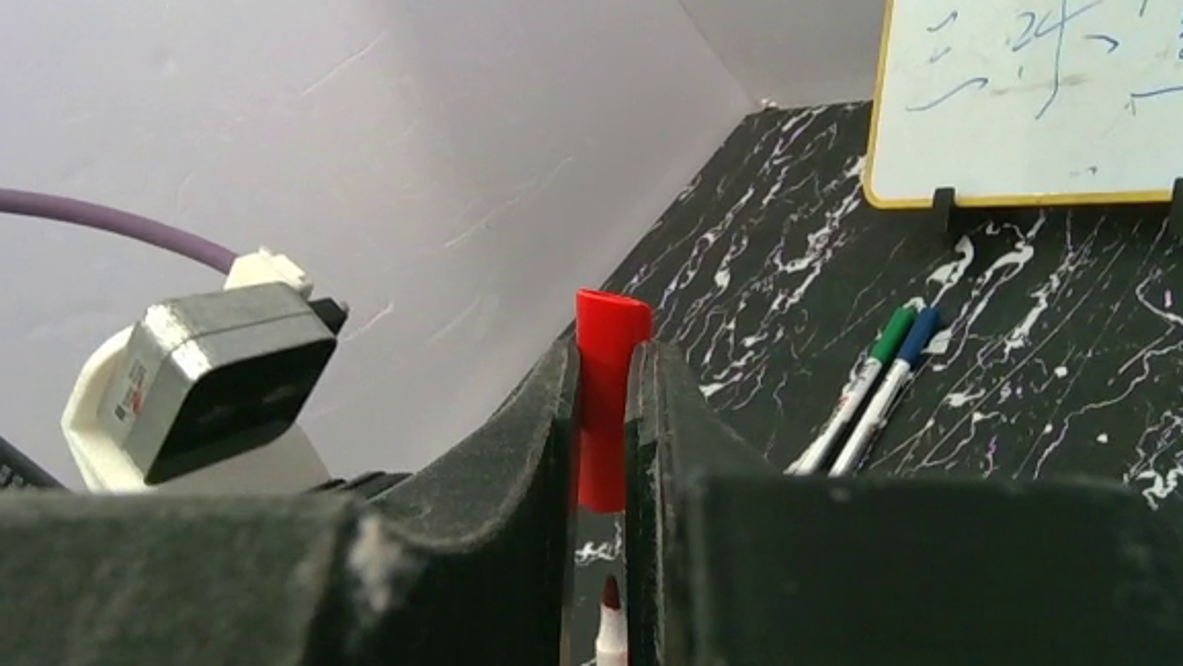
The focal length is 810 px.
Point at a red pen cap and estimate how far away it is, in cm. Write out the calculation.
Pixel: (612, 328)
Opposite edges: (614, 294), (614, 511)
Size in pixels = 511 - 294 = 217 px
Real size ≈ 3.7 cm
Distance from the camera = focal length * real size / size in pixels = 810 * 3.7 / 217 = 13.8 cm
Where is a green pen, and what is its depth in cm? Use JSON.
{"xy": [882, 351], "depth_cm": 50.3}
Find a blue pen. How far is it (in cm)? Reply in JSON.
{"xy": [927, 324], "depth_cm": 49.8}
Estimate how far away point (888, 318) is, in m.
0.53
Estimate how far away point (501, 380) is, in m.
0.82
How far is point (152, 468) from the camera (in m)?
0.18
